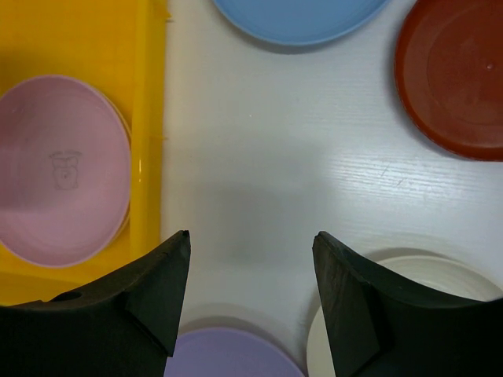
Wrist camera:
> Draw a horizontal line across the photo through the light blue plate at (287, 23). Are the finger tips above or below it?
below
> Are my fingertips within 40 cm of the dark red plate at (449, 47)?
yep
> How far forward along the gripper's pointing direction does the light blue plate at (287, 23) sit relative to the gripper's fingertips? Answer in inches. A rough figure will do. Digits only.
9
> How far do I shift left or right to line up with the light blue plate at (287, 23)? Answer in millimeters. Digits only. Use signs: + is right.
+34
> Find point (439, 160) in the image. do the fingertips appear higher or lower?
lower
